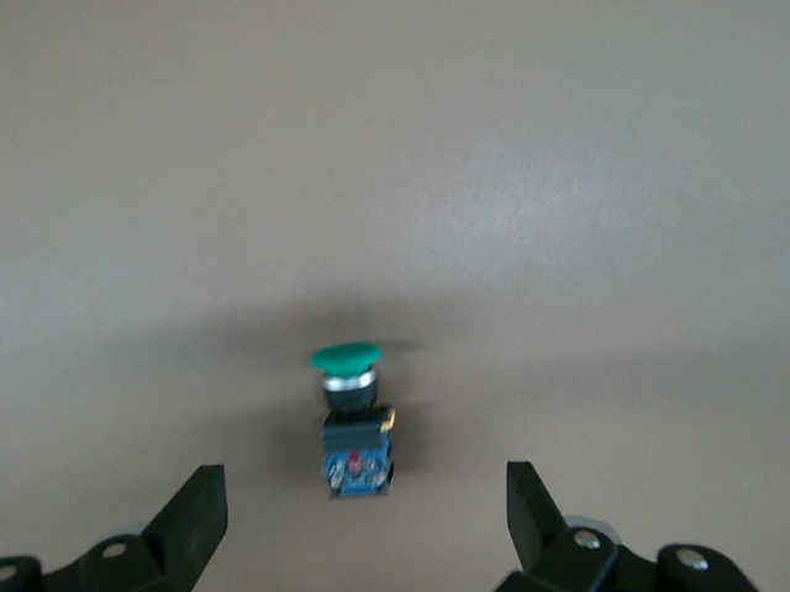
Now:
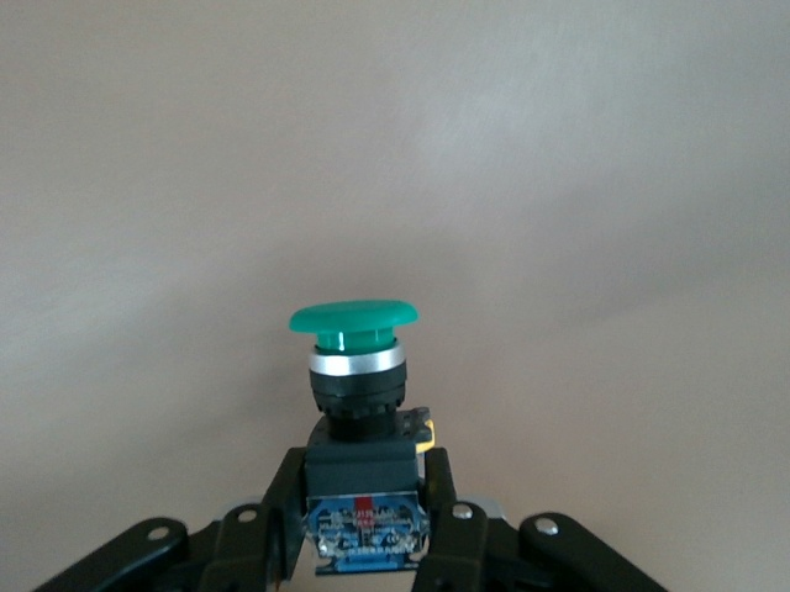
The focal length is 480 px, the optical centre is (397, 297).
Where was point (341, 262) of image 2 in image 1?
[157, 425]
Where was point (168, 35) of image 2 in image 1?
[50, 172]
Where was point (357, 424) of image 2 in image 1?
moved
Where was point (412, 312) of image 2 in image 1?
moved
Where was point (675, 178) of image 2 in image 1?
[508, 436]
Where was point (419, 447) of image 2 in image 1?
moved
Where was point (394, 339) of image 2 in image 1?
moved
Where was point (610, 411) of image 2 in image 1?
out of view
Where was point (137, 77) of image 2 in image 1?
[11, 201]
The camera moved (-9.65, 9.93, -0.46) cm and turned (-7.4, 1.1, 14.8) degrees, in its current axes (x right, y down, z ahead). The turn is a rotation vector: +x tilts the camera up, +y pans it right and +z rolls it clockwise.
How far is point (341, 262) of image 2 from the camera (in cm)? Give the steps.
Same point in image 1: (157, 425)
Lens distortion: small
Without the rotation = (157, 425) rotated by (7.4, -1.1, -14.8) degrees = (186, 418)
Disparity in y = 418 − 262 = 156 px
Pixels from centre = 418 − 297 = 121 px
Depth = (focal length × move down − pixels from centre × move ahead) ÷ disparity = (480 × 9.93 − 121 × (-0.46)) ÷ 156 = (4766.4 − (-55.66)) ÷ 156 = 4822.06 ÷ 156 = 30.9 cm
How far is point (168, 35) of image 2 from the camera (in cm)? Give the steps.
Same point in image 1: (50, 172)
Lens distortion: small
Without the rotation = (50, 172) rotated by (7.4, -1.1, -14.8) degrees = (-5, 202)
Disparity in x = -5 − 168 = -173 px
Pixels from centre = -5 − 397 = -402 px
Depth = (focal length × move right − pixels from centre × move ahead) ÷ disparity = (480 × (-9.65) − (-402) × (-0.46)) ÷ (-173) = (-4632 − 184.92) ÷ (-173) = -4816.92 ÷ (-173) = 27.8 cm
